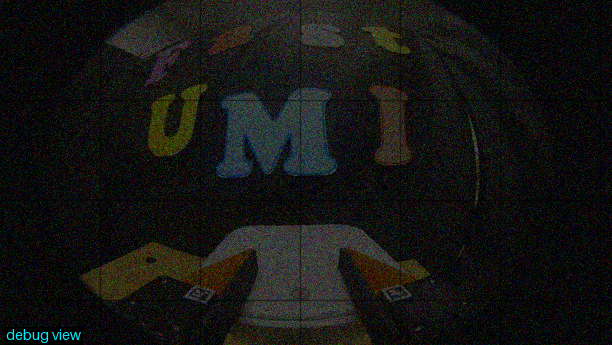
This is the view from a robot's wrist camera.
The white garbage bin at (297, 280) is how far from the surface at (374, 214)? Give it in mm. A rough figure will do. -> 444 mm
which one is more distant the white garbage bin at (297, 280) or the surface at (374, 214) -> the surface at (374, 214)
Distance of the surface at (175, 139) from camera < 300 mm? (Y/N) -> N
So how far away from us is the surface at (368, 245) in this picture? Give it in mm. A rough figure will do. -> 195 mm
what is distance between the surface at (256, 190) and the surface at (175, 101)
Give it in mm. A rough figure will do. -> 527 mm
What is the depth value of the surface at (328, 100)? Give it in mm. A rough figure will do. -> 463 mm
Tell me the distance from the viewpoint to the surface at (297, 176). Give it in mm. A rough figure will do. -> 474 mm
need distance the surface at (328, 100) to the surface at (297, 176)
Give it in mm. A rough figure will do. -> 271 mm
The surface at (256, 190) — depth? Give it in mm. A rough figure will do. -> 479 mm
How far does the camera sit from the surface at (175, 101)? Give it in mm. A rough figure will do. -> 469 mm
